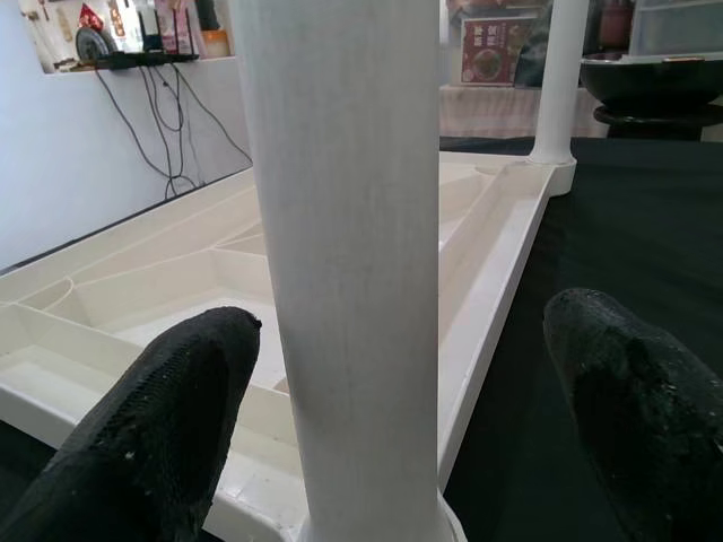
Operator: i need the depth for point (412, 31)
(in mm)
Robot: approx. 78 millimetres
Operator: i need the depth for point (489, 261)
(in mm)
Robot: approx. 373 millimetres
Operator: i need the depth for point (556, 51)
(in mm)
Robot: approx. 490 millimetres
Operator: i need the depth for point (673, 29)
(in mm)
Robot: approx. 984 millimetres
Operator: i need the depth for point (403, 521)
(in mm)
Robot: approx. 109 millimetres
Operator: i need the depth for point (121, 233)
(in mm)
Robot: approx. 386 millimetres
